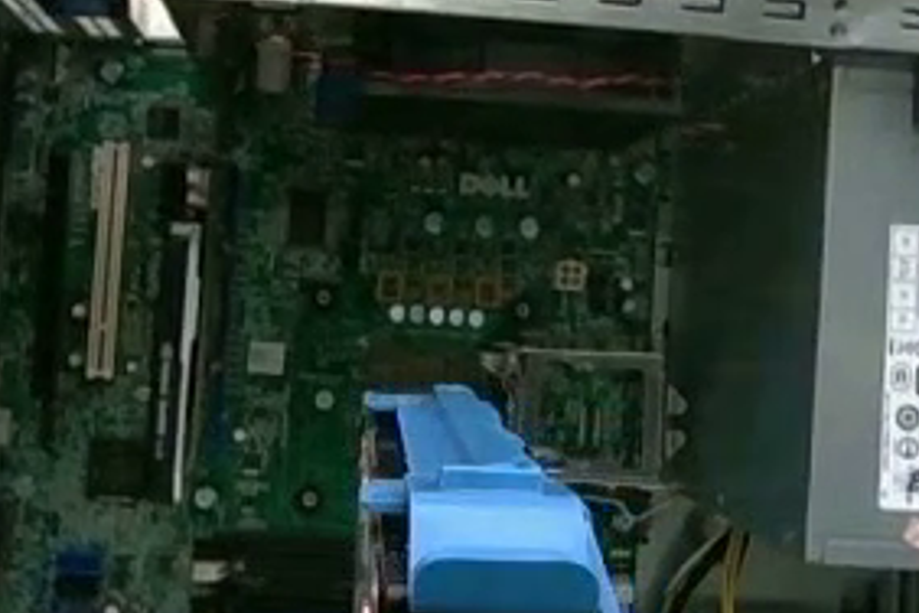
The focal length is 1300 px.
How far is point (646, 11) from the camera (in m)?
0.34
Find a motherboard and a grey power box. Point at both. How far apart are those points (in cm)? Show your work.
Motherboard: at (193, 405), depth ≈ 40.9 cm
Grey power box: at (897, 321), depth ≈ 35.2 cm
Gap across the image ≈ 20.2 cm
Depth gap = 40.9 - 35.2 = 5.7 cm
Total distance = sqrt(gap across the image^2 + depth gap^2) = sqrt(20.2^2 + 5.7^2) = 21.0 cm
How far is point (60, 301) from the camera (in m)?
0.47
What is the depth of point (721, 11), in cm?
33.7
